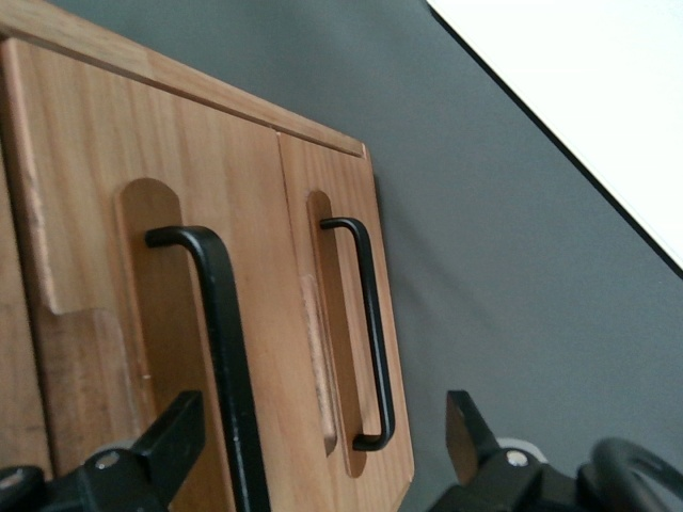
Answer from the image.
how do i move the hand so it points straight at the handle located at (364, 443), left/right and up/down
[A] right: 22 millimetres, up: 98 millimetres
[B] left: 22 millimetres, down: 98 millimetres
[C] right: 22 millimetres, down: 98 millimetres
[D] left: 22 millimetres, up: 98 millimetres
[C] right: 22 millimetres, down: 98 millimetres
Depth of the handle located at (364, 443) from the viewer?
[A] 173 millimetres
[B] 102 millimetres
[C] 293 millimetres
[C] 293 millimetres
